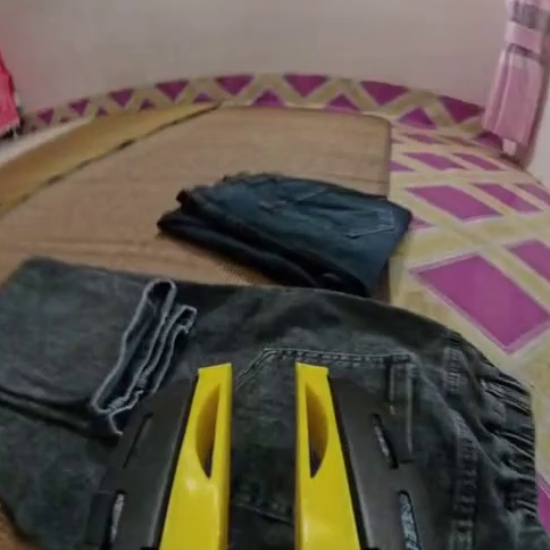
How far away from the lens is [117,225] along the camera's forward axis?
580 millimetres

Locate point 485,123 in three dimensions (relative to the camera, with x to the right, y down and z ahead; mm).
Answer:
(993, -800, 1332)

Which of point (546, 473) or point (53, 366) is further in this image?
point (53, 366)

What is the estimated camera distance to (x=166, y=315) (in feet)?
1.18

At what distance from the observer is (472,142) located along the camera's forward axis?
148.6 centimetres

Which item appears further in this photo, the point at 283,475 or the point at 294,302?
the point at 294,302

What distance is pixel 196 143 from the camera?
42.33 inches

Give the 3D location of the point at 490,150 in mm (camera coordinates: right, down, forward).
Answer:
(1065, -697, 1414)

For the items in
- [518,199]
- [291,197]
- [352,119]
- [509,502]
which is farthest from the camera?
[352,119]

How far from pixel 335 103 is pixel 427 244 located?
5.085 feet

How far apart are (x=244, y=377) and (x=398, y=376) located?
0.466ft

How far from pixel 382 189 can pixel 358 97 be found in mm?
1286

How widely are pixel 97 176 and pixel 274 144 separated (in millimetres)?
548

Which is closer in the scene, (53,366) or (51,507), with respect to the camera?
(51,507)

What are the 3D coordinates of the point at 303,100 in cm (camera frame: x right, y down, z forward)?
(16.9, -103.8, 181.5)

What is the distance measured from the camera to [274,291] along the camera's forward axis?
359 mm

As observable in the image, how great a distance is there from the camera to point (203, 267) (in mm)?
455

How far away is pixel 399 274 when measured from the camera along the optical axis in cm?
46.0

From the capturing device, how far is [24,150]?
62.65 inches

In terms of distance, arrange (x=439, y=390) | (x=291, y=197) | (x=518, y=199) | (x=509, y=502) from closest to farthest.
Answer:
(x=509, y=502)
(x=439, y=390)
(x=291, y=197)
(x=518, y=199)

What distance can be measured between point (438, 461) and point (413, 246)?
40.4 cm

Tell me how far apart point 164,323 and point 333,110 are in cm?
174.6

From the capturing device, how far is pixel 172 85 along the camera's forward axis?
77.51 inches
